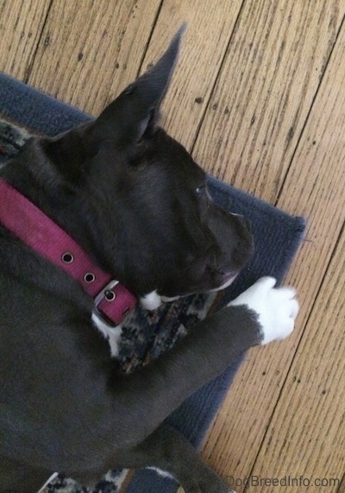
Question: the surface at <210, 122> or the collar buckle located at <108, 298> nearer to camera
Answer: collar buckle located at <108, 298>

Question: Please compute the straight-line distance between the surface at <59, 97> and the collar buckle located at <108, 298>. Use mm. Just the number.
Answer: 298

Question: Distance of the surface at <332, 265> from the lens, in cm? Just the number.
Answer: 94.0

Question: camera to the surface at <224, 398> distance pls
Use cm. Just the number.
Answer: 94.9

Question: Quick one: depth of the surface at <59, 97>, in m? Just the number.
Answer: 1.009

